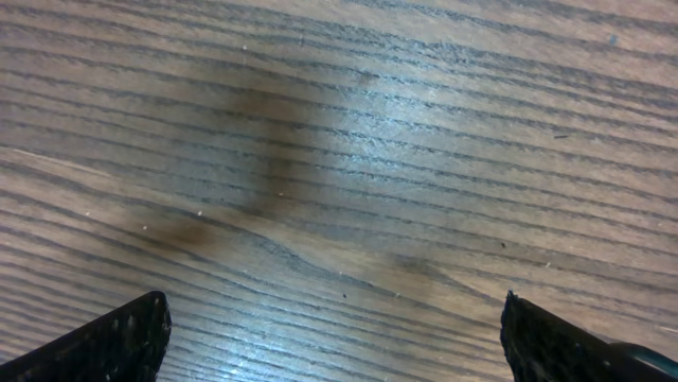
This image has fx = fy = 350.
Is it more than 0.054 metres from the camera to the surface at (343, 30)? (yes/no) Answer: yes
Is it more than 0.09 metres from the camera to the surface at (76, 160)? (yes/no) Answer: yes
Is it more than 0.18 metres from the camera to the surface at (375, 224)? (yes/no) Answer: no
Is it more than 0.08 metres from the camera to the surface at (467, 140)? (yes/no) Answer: yes
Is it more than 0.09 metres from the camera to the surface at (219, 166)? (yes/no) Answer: yes
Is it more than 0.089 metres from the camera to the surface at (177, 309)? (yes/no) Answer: yes
